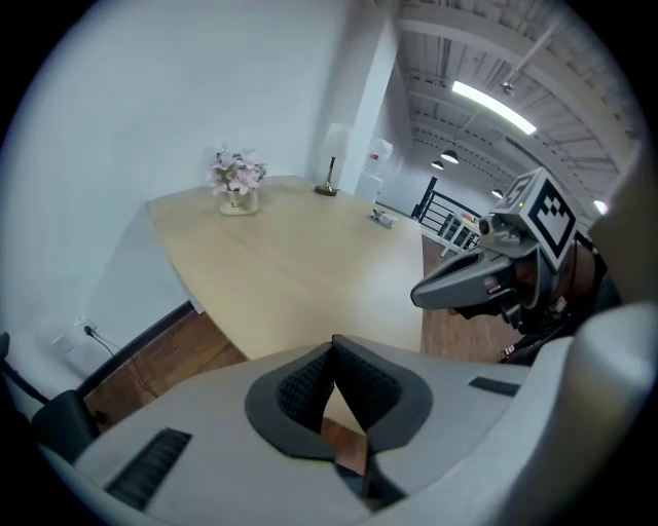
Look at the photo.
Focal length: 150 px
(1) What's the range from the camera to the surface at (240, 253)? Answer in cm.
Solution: 31.1 centimetres
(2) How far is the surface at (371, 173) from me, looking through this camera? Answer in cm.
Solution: 179.3 centimetres
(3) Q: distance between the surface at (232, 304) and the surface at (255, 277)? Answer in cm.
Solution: 6.7 centimetres
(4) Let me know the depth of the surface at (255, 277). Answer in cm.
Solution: 27.0 centimetres
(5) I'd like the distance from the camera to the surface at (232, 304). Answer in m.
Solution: 0.217 metres
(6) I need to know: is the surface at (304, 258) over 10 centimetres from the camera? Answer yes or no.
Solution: yes
